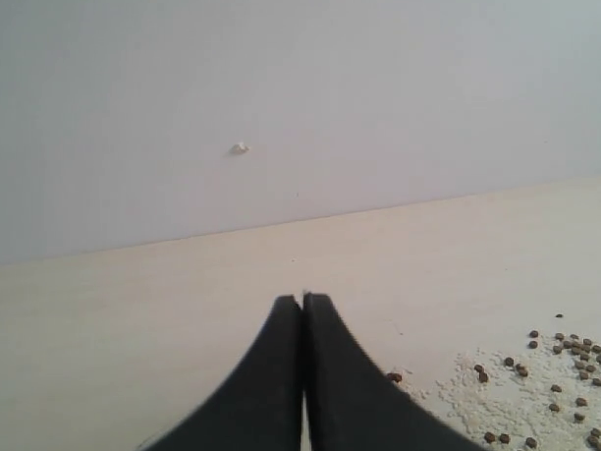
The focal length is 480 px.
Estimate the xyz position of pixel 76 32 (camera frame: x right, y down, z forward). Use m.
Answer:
(-0.263, -0.225, 0.559)

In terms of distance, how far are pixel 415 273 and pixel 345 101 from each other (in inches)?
10.58

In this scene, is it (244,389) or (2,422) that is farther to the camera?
(2,422)

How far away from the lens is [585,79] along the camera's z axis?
2.648 ft

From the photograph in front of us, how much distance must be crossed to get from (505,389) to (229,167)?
0.443 meters

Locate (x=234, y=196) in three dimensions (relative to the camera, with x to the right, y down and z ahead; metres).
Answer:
(-0.098, -0.043, 0.709)

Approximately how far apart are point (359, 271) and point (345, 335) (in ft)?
1.696

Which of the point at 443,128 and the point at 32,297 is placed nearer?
the point at 32,297

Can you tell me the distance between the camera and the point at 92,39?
0.567 m

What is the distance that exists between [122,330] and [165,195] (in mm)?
226

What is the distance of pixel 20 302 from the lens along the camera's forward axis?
56.6 centimetres

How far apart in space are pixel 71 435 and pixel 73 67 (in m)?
0.410

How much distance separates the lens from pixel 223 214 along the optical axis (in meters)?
0.717

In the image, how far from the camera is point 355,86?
27.22 inches

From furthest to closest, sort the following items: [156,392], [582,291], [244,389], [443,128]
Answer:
1. [443,128]
2. [582,291]
3. [156,392]
4. [244,389]

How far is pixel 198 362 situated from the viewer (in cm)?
46.2

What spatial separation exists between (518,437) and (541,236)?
38.6 cm

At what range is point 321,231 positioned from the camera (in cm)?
71.8

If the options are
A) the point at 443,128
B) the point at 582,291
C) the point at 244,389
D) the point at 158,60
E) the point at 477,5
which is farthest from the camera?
the point at 443,128

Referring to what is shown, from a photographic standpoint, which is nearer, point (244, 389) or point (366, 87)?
point (244, 389)

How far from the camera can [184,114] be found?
63.7 centimetres

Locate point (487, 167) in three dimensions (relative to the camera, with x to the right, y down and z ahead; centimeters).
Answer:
(31.8, -9.9, 82.6)

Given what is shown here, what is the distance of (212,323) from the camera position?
0.516 metres
